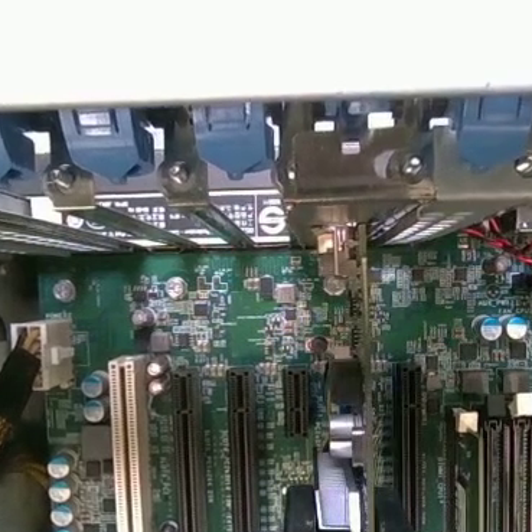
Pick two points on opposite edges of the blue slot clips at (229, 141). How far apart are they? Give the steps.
Real size ~ 1.2 cm
Edge pixels: (197, 144), (273, 138)
Size in pixels = sqrt((273 - 197)**2 + (144 - 138)**2) = 76 px
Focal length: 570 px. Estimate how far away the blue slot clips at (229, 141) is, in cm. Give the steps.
Depth = focal length * real size / size in pixels = 570 * 1.2 / 76 = 9.0 cm
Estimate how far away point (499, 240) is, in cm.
19.0
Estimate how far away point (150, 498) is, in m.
0.21
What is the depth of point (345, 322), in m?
0.21
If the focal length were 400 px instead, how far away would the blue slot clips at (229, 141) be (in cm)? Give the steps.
Depth = focal length * real size / size in pixels = 400 * 1.2 / 76 = 6.3 cm
